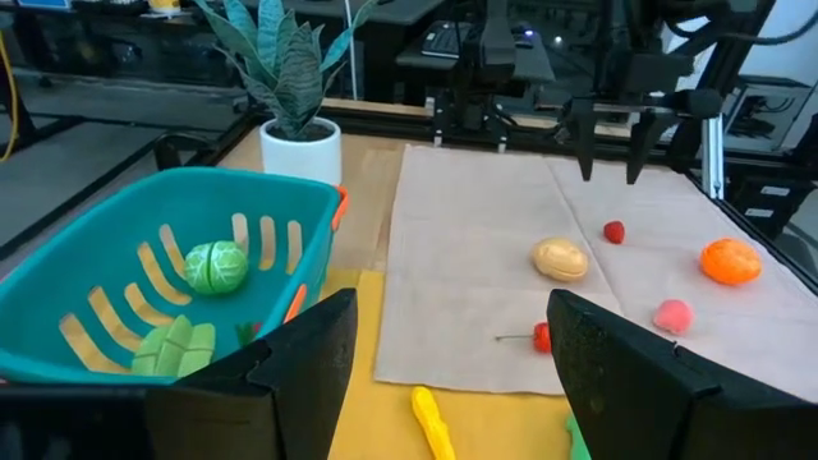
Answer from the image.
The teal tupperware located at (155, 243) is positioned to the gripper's left.
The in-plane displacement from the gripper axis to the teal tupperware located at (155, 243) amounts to 22.2 centimeters to the left and 6.7 centimeters down.
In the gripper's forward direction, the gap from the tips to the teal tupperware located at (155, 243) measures 21.7 centimeters.
